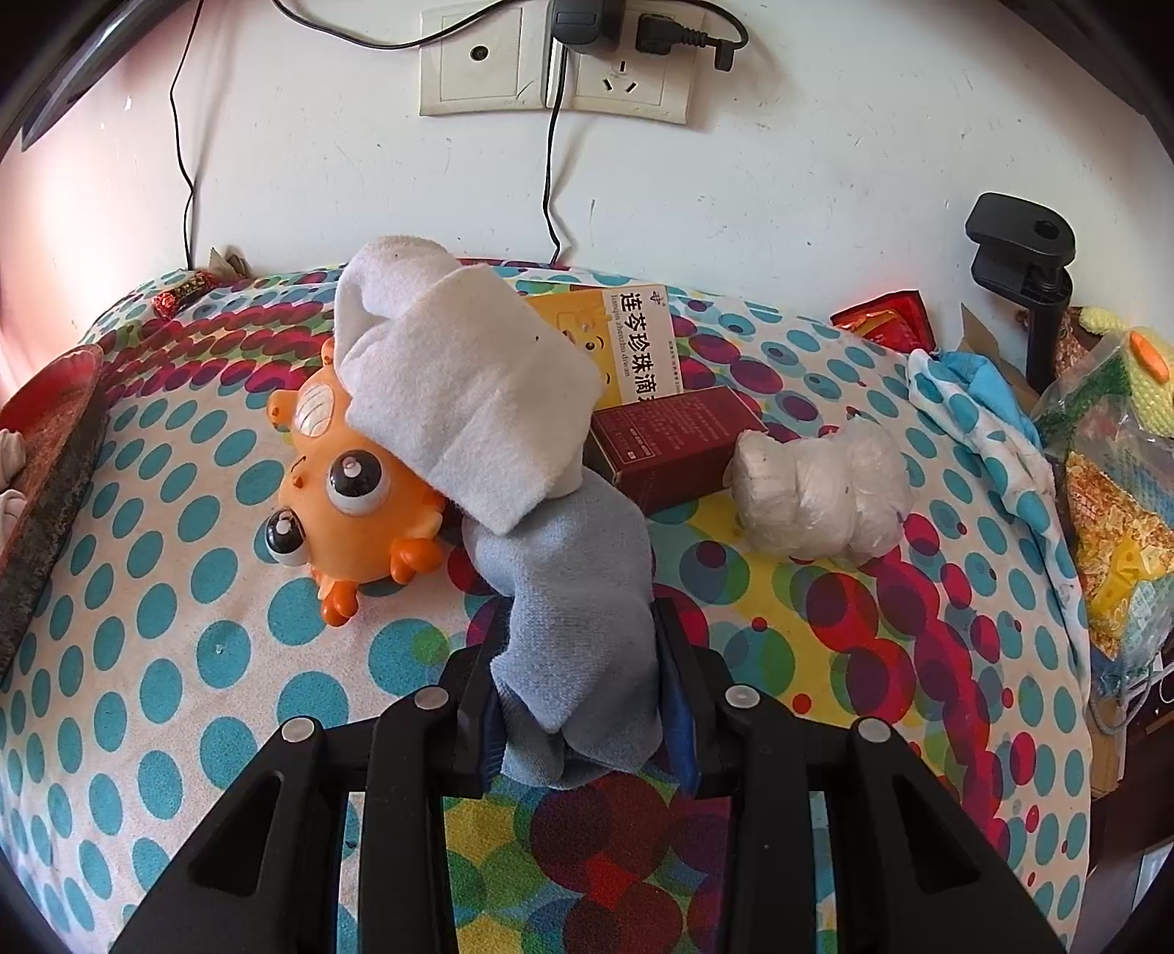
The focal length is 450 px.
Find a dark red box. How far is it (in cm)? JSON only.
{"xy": [666, 452], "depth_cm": 13.8}
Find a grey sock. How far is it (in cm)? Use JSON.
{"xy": [577, 667], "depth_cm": 8.6}
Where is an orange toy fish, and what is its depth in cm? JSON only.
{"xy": [356, 514], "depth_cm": 10.3}
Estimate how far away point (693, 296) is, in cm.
26.8
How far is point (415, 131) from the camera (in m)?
0.210
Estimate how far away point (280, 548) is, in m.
0.102
